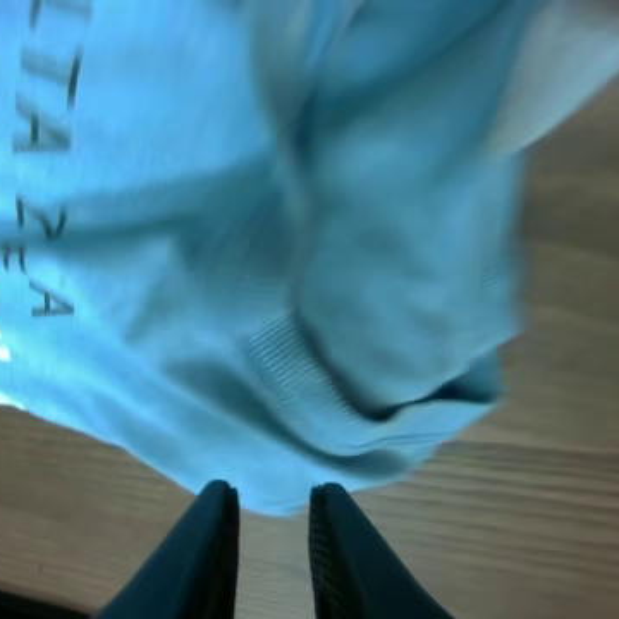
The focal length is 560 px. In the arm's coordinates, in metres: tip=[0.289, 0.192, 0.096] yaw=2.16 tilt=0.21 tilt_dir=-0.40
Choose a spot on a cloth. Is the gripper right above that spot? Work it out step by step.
Cloth: at (286, 229)
Where the gripper would land: (326, 268)
Error right in the picture: about -0.012 m
Error up in the picture: about 0.012 m
Picture right, in the arm's axes = (cos(yaw), sin(yaw)) = (cos(2.16), sin(2.16)) = (-0.556, 0.831)
Picture up, in the arm's axes = (-sin(yaw), cos(yaw)) = (-0.831, -0.556)
Move = error right * picture right + error up * picture up = -0.012 * (-0.556, 0.831) + 0.012 * (-0.831, -0.556) = (-0.003, -0.017) m
New position = tip + move = (0.289, 0.192) + (-0.003, -0.017) = (0.286, 0.175) m
Length of the move = sqrt((-0.003)^2 + (-0.017)^2) = 0.017 m
Lined up (within 0.02 m)? 0.017 < 0.02, so yes
